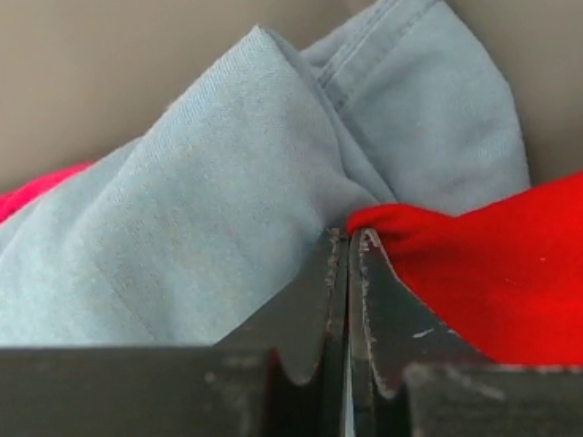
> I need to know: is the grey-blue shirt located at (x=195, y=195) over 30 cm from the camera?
No
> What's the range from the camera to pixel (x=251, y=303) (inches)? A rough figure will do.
5 in
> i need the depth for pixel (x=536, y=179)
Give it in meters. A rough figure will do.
0.14 m
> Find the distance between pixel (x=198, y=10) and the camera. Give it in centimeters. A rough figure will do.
19 cm
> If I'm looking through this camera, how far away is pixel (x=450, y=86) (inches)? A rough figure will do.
5 in
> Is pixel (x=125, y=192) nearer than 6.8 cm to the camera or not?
No
